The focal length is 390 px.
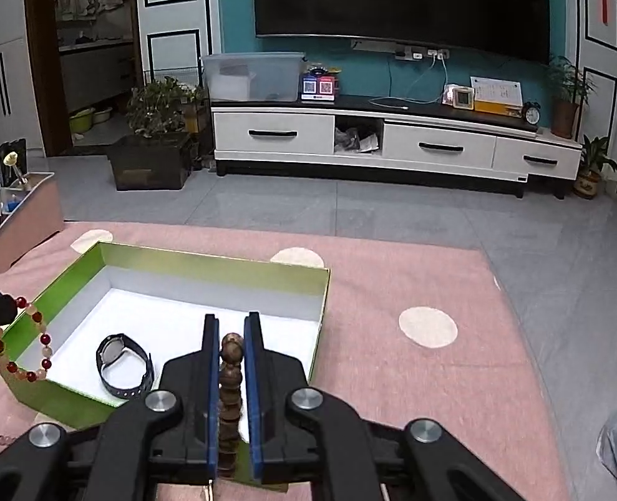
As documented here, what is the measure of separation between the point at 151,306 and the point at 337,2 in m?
1.858

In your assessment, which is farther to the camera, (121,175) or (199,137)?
(199,137)

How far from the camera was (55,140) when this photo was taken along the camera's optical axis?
7.578 feet

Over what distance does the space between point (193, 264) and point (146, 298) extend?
8.9cm

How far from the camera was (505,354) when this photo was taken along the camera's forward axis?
0.386m

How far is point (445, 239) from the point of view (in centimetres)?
151.1

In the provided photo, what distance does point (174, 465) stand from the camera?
2.45 inches

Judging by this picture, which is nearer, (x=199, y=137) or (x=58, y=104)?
(x=199, y=137)

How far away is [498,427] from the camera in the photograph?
30.5 cm

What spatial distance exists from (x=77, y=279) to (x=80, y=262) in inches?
0.78

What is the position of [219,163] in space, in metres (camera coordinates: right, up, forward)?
(-0.457, 0.451, 1.924)

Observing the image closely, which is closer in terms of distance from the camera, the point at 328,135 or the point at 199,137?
the point at 328,135

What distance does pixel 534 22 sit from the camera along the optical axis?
1.592m

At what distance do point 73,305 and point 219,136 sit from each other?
160.0 centimetres

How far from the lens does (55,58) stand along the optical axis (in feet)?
6.889

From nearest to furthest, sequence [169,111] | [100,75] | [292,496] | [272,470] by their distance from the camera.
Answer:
[272,470] < [292,496] < [169,111] < [100,75]

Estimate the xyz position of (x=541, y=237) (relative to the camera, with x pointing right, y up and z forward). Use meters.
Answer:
(1.099, 0.041, 1.558)

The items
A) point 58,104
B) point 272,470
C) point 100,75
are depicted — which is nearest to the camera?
point 272,470

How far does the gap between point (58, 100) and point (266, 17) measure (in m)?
1.739

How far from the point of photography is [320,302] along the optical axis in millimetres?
408

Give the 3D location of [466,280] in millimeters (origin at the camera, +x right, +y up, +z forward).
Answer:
(223, -43, 504)

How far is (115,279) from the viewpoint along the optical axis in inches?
17.14
